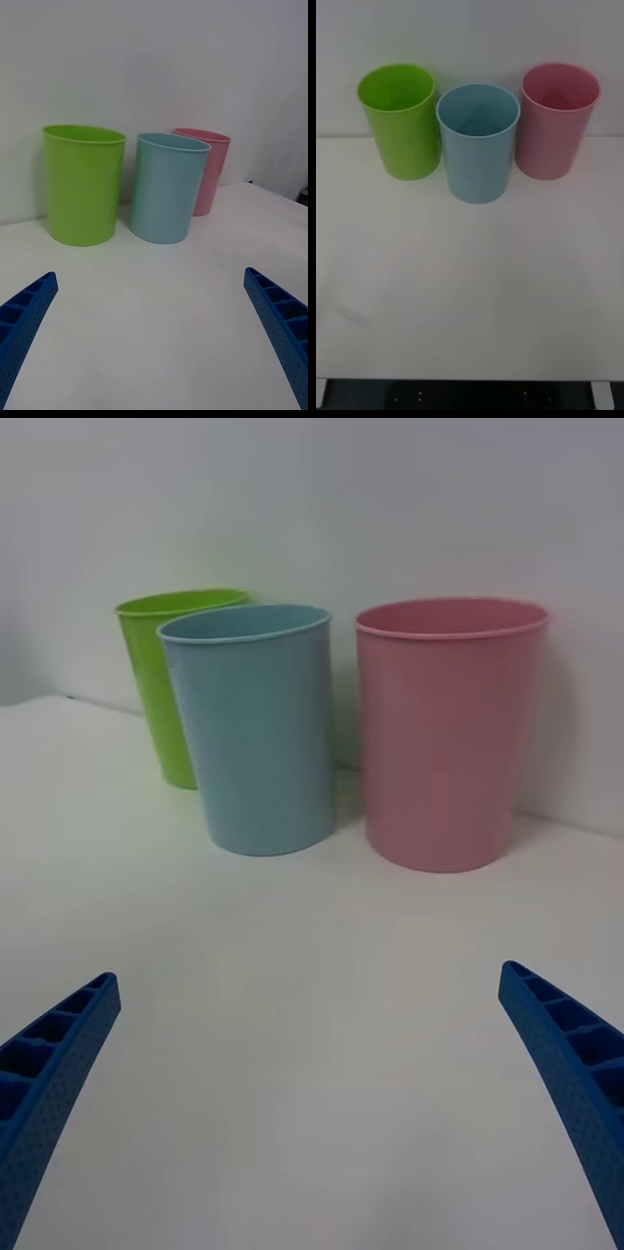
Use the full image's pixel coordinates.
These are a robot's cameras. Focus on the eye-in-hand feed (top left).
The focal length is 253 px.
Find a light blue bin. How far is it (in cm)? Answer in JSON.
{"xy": [169, 188], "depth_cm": 49.4}
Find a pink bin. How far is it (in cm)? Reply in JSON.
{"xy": [211, 168], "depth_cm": 63.3}
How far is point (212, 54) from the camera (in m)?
0.665
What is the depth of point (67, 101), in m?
0.506
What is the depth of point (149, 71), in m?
0.582
